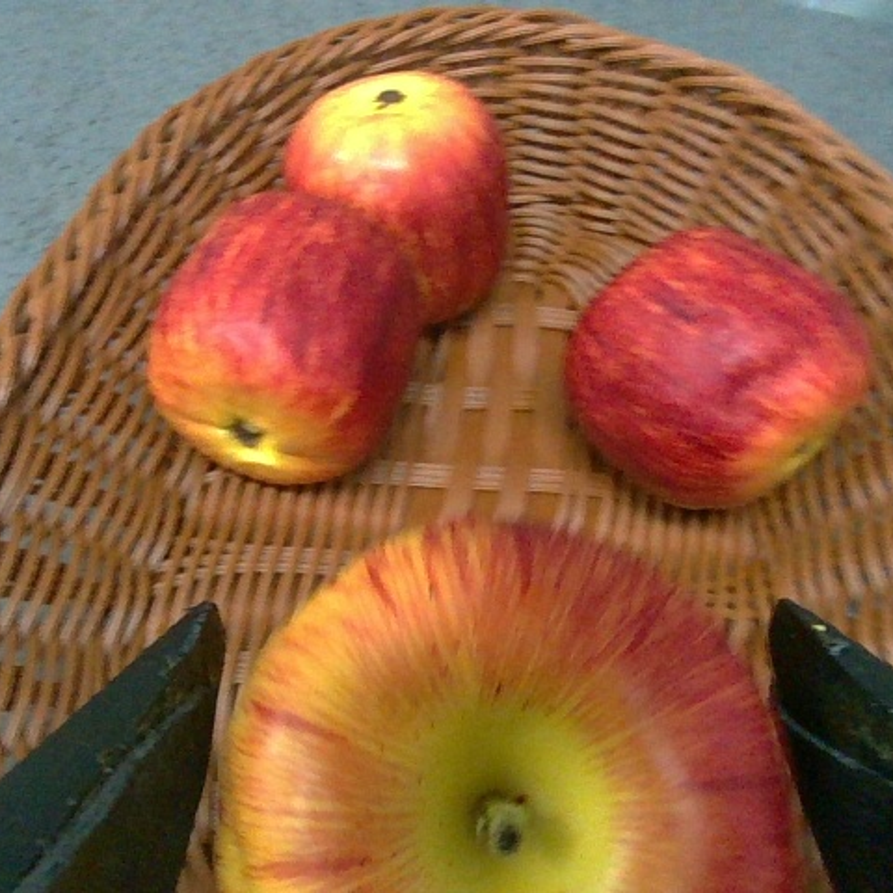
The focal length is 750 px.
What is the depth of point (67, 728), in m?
0.07
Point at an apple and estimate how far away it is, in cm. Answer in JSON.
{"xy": [497, 711], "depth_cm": 8.1}
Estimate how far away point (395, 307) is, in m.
0.18
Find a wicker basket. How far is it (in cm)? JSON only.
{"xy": [47, 529], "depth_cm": 17.7}
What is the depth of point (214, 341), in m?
0.17
